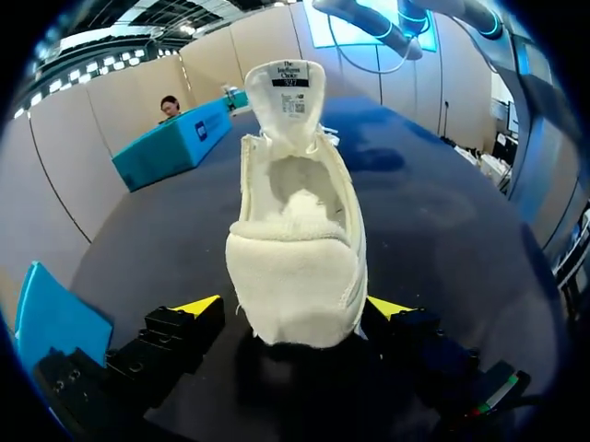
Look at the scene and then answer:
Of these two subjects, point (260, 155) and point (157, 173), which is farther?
point (157, 173)

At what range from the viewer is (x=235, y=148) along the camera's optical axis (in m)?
0.478

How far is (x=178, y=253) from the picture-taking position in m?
0.230

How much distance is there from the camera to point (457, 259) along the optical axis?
150 millimetres

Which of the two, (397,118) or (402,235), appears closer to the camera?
(402,235)

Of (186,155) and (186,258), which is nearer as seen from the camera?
(186,258)

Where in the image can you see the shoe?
(300, 258)

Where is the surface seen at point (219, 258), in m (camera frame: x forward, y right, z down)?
(0.213, -0.085, 0.038)

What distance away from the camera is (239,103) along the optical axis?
1.570 m

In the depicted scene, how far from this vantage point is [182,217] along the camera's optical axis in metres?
0.289

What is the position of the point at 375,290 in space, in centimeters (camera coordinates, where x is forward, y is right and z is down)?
(15.3, 7.2, 5.7)

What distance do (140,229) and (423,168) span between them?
1.756 feet

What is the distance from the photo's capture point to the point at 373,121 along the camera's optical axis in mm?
489

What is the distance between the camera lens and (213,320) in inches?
3.37

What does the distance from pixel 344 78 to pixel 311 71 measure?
6.999 ft

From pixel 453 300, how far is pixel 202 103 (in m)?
3.023

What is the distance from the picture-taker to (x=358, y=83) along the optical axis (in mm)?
1595

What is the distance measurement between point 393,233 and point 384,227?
1.2 cm
